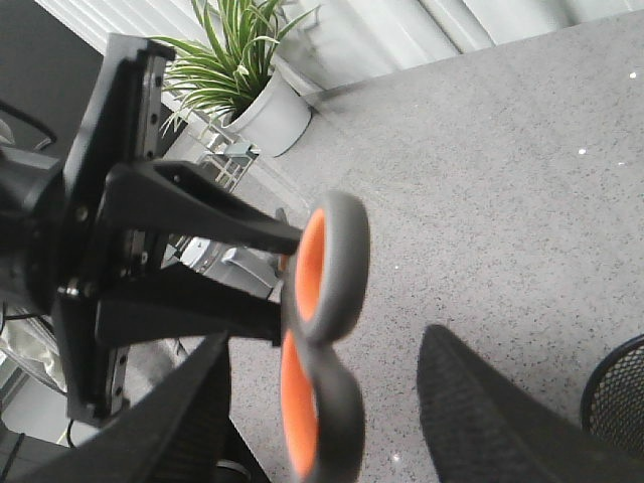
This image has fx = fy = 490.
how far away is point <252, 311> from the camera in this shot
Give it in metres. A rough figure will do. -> approximately 0.22 m
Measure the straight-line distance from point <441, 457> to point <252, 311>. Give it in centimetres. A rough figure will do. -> approximately 14 cm
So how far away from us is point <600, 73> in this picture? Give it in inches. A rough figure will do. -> approximately 21 in
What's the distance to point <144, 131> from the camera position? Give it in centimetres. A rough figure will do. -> approximately 20 cm
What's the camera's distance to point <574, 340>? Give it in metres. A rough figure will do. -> approximately 0.37 m
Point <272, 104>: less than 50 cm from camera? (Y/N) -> N
